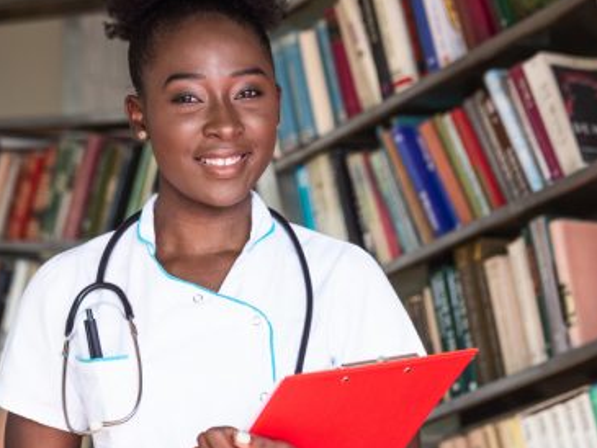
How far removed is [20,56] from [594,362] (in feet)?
11.2

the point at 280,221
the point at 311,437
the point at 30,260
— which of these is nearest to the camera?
the point at 311,437

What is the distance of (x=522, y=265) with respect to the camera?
240 centimetres

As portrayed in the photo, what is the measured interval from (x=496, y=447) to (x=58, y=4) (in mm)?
1631

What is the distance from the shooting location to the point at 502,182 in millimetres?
2464

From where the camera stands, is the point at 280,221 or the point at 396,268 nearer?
the point at 280,221

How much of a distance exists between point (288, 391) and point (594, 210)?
1.51 meters

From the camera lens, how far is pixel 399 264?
2.59 m

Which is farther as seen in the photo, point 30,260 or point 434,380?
point 30,260

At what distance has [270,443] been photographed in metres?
1.21

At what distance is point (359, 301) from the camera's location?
1.43 meters

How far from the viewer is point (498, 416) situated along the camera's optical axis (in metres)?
2.57

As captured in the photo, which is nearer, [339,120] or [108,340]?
[108,340]

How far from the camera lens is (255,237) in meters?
1.48

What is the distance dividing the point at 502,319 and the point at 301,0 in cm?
81

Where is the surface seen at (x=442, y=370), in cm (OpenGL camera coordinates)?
(13, -13, -125)

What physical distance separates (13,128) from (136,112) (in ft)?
6.48

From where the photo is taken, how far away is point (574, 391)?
2295mm

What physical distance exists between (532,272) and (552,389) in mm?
242

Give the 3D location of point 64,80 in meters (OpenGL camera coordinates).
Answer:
(-0.83, 0.51, -4.93)

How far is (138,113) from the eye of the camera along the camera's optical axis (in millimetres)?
1528

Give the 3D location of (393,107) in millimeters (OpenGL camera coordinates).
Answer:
(178, 220, -2621)

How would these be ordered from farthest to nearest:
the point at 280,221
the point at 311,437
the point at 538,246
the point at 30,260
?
the point at 30,260, the point at 538,246, the point at 280,221, the point at 311,437
